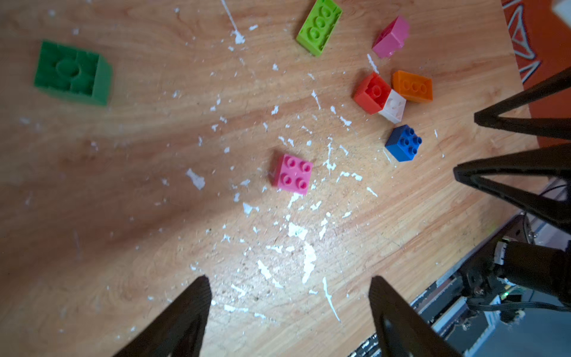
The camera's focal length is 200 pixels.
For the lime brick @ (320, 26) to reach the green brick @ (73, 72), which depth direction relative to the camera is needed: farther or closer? closer
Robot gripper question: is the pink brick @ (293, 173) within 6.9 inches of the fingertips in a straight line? yes
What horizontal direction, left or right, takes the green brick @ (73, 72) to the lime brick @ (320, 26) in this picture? right
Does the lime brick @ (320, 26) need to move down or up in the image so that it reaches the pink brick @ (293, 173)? down
